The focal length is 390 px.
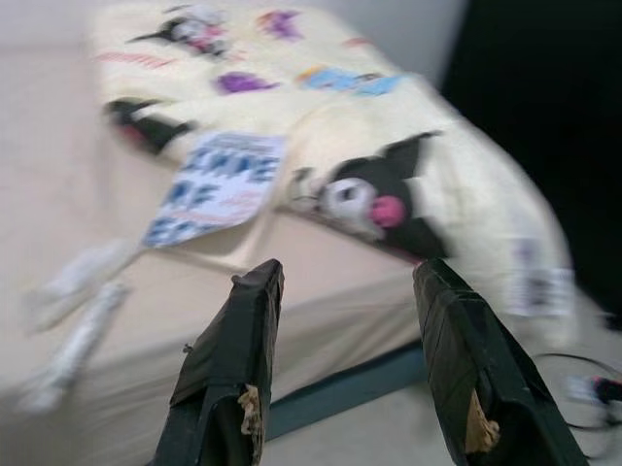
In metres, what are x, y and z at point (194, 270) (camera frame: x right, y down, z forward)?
(-0.146, 0.054, 0.494)

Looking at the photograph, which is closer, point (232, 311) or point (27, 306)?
point (232, 311)

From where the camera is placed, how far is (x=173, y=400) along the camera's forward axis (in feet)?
0.211

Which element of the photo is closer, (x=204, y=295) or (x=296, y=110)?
(x=204, y=295)

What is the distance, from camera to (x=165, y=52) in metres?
0.833

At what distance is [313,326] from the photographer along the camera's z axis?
508 millimetres

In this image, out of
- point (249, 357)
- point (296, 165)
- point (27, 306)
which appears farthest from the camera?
point (296, 165)

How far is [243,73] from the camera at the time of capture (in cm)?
78.5

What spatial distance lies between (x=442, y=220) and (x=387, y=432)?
55.6 cm

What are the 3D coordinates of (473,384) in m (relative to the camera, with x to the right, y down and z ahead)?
(0.028, 0.027, 0.068)

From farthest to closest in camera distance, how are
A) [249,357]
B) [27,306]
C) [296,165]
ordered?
[296,165]
[27,306]
[249,357]

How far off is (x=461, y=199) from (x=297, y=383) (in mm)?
351

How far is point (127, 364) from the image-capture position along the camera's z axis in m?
0.426

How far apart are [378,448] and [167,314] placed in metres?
0.584

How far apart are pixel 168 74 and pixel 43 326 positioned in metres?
0.528

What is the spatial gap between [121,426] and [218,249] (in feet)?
0.803

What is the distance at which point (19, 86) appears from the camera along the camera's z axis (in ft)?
2.586

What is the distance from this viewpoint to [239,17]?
38.75 inches

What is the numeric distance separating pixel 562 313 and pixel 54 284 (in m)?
0.630

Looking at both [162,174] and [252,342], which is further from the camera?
[162,174]

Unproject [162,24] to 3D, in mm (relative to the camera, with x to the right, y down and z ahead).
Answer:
(-344, -470, 907)

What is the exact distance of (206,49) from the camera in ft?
2.895

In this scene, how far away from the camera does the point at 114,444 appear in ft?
1.620
